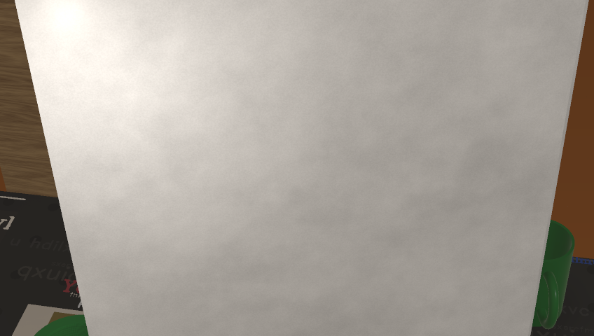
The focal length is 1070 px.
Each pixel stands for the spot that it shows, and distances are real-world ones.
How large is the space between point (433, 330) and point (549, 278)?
401 mm

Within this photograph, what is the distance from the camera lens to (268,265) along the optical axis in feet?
2.10

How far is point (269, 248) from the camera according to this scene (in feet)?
2.07

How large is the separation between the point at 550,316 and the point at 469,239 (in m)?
0.45

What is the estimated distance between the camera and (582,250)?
8.287 feet

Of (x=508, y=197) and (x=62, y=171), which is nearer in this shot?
(x=62, y=171)

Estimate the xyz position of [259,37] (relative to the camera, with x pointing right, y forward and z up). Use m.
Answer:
(-0.019, 0.538, 0.066)

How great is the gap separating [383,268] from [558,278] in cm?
49.0

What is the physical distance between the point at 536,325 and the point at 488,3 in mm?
657

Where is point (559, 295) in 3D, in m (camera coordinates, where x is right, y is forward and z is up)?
(0.275, 1.122, -0.133)

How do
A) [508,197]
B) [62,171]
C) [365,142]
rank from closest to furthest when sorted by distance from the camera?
1. [62,171]
2. [365,142]
3. [508,197]

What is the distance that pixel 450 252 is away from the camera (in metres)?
0.67

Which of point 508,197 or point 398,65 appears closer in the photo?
point 398,65

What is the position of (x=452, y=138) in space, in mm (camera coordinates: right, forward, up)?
(89, 611, 17)

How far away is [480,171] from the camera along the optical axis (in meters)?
0.63

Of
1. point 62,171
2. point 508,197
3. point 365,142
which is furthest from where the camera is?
point 508,197

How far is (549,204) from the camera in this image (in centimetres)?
66.4

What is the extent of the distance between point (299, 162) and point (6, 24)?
1.79 m

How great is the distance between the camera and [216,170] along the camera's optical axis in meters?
0.58

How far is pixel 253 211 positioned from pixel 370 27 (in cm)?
13.1

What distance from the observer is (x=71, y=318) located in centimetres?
110.4

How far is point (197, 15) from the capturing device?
1.711 ft

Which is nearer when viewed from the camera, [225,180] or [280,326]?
[225,180]
